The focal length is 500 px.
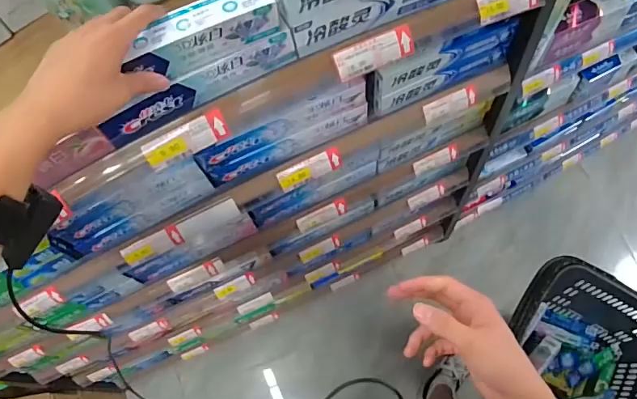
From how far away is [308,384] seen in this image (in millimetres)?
1490

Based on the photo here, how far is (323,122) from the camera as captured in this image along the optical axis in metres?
0.649

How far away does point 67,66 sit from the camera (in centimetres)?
34.8

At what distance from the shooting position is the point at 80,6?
1.676ft

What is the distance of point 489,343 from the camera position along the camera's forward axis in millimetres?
411

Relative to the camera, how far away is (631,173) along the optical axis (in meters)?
1.632

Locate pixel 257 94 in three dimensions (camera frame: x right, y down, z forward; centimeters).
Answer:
(-6.8, -11.7, 54.8)

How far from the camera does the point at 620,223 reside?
1594 mm

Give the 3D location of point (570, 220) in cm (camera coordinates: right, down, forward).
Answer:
(89.2, 7.1, 160.3)

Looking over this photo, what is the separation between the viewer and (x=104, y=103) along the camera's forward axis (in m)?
0.377

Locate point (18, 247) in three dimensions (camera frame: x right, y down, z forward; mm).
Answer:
(-254, 40, 365)

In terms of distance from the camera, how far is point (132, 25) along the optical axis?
0.398 meters
